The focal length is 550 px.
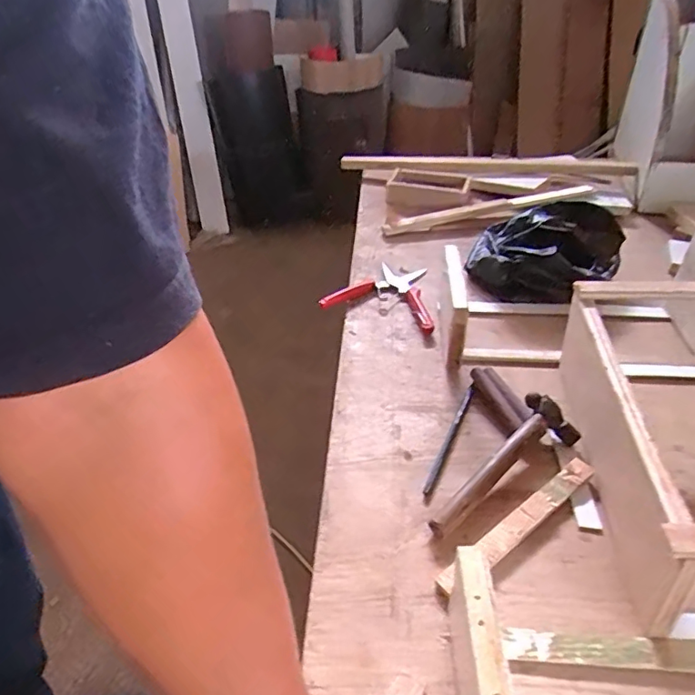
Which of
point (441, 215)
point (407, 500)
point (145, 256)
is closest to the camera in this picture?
point (145, 256)

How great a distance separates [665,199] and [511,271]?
386 millimetres

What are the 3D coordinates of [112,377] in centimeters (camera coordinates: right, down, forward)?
(-8.8, 1.1, 20.3)

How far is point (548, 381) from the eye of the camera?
0.606 meters

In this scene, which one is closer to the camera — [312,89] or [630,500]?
[630,500]

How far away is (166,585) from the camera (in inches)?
8.78

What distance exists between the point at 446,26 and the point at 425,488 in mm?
2056

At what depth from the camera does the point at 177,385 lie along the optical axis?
21.4 cm

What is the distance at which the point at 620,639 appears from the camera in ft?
1.284

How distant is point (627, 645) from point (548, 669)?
0.060 meters

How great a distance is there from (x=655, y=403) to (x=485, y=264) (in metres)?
0.291

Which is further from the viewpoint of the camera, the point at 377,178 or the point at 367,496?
the point at 377,178

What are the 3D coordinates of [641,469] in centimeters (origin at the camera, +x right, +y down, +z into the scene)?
(21.6, 9.0, 40.0)

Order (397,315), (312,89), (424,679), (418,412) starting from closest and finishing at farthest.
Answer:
(424,679) < (418,412) < (397,315) < (312,89)

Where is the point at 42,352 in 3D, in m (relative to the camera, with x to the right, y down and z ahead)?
(-0.113, 0.002, 0.201)

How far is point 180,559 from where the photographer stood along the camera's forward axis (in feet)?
0.725

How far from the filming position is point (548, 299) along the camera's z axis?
71.5cm

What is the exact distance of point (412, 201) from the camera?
0.943 meters

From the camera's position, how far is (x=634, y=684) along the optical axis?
0.372 meters

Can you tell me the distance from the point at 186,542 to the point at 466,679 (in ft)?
0.869

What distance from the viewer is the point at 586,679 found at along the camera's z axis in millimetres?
375

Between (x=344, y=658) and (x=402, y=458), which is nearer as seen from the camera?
(x=344, y=658)

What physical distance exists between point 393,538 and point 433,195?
0.630 m
